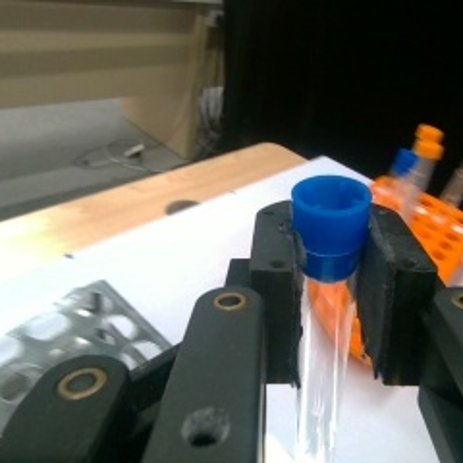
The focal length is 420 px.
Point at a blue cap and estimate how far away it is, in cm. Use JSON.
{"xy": [330, 197], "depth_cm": 10.2}
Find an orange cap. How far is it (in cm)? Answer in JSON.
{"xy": [427, 149], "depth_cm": 37.9}
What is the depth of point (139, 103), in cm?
209.3
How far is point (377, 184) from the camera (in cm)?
48.0
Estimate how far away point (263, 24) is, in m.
1.348
